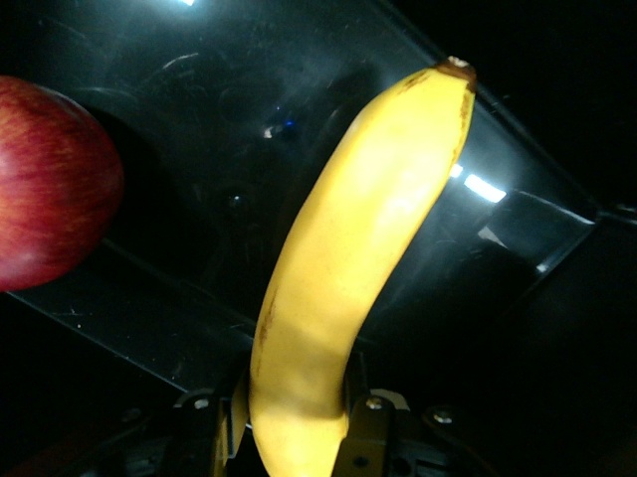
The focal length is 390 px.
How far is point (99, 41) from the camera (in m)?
0.160
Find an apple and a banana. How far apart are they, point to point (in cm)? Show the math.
Apple: at (61, 164), depth ≈ 12.2 cm
Banana: at (383, 178), depth ≈ 11.1 cm
Gap in the image plane ≈ 10.1 cm
Depth gap = 12.2 - 11.1 = 1.1 cm
Straight-line distance = √(gap in the image plane² + depth gap²) = √(10.1² + 1.1²) = 10.2 cm
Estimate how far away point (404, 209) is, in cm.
11.4
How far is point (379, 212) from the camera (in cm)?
11.4
